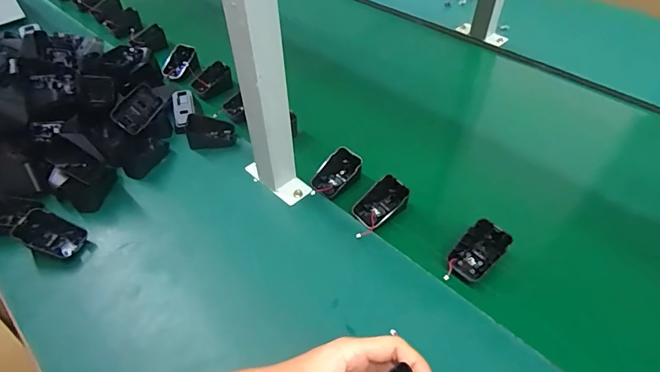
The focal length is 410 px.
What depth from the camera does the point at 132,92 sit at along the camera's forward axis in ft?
1.942

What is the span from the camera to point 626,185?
29.07 inches

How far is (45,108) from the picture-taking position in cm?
53.6

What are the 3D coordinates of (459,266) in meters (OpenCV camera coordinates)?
(0.152, 0.093, 0.479)

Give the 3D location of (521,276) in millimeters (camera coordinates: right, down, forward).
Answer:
(392, 186, 843)

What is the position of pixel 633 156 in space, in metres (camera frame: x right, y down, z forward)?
(0.539, -0.052, 0.730)

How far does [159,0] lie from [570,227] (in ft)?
5.704

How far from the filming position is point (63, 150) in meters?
0.534

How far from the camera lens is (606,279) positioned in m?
0.756

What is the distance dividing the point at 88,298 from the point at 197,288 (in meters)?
0.118

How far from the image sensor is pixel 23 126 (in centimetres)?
50.7

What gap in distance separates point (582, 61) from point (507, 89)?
6.43 inches

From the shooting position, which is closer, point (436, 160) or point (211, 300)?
point (211, 300)

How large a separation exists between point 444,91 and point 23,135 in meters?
0.673

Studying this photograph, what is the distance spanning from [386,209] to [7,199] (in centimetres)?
47.0

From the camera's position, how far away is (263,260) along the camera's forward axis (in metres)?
0.489

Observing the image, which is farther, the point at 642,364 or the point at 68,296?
the point at 642,364

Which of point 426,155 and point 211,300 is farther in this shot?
point 426,155

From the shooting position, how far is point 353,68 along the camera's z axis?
34.14 inches

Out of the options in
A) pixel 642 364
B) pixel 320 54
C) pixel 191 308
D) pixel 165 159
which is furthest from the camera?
pixel 320 54

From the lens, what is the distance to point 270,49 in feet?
1.609

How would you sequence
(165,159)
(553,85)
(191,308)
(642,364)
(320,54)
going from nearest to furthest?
(191,308) < (165,159) < (642,364) < (553,85) < (320,54)

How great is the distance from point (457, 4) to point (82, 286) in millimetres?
942
